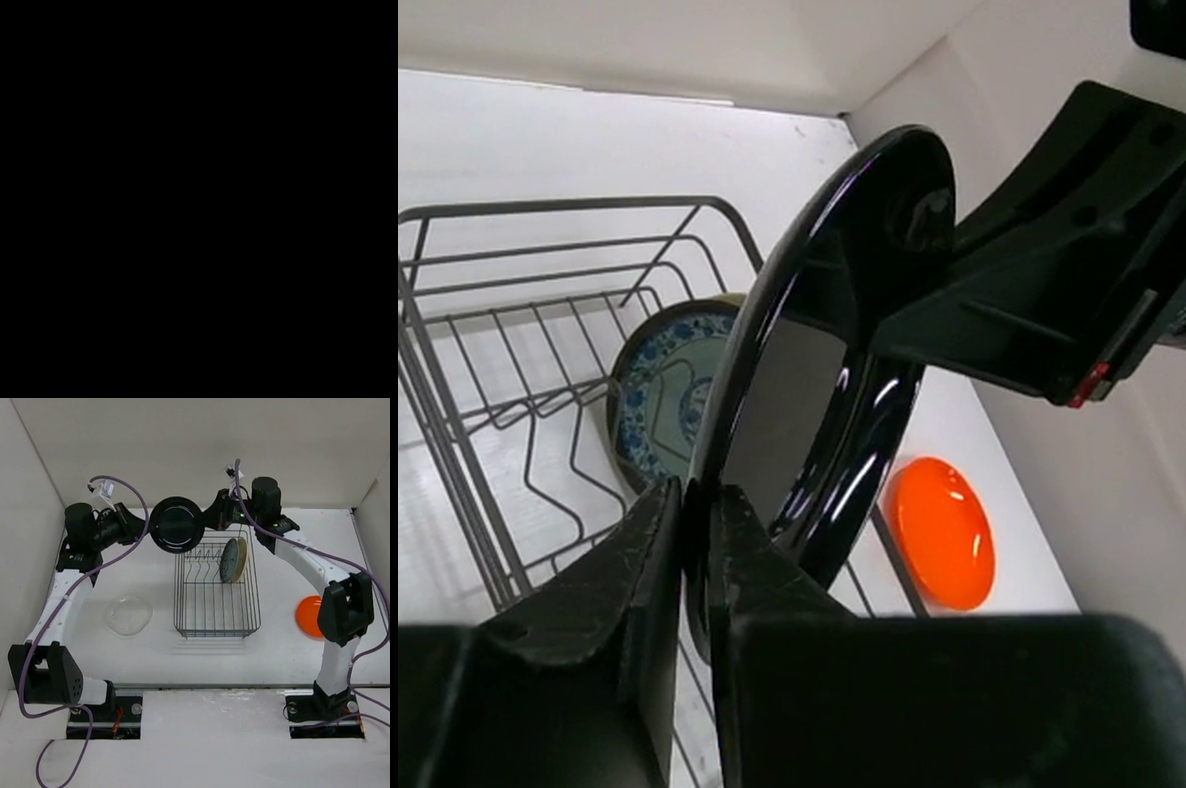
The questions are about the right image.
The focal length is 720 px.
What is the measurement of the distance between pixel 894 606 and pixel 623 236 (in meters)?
0.39

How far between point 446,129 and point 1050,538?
807mm

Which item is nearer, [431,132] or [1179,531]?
[431,132]

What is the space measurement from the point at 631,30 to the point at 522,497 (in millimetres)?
399

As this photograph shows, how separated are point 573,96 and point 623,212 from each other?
112 mm

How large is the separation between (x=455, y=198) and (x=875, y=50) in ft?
1.76

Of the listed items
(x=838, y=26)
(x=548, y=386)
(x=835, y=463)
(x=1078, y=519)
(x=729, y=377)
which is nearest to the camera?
(x=729, y=377)

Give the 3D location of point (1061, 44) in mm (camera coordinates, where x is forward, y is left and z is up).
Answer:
(805, -286, 374)

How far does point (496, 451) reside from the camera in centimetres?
43.0

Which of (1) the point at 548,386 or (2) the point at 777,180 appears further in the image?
(2) the point at 777,180

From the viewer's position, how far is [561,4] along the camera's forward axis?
52.0 centimetres

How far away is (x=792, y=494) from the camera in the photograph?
0.23 meters

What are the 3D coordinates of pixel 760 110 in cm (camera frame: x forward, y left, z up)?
(81.0, 3.6, 31.7)

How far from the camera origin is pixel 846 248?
20.1 cm

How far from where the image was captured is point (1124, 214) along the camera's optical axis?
242 mm

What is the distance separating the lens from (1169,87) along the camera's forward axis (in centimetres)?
25.7

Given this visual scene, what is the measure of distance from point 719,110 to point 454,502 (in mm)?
503

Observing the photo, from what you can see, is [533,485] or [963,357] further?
[533,485]

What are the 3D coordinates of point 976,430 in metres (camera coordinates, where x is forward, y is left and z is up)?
(0.858, -0.214, -0.043)

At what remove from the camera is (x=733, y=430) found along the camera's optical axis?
0.13 m

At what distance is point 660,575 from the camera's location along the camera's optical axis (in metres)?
0.09

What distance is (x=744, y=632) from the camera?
0.03 metres

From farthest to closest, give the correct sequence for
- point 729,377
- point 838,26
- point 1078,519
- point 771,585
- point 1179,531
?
point 1078,519 → point 1179,531 → point 838,26 → point 729,377 → point 771,585
